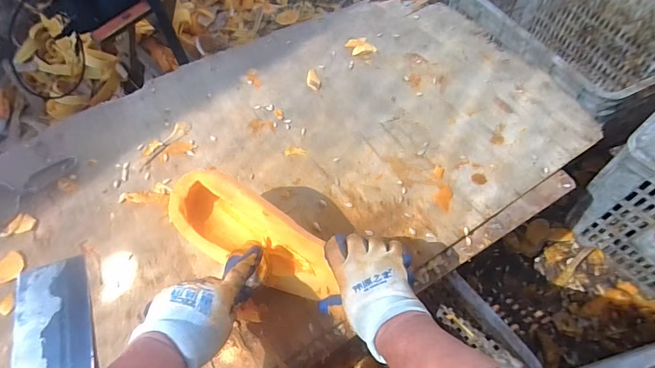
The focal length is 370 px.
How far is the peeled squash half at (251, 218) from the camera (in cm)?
48.9
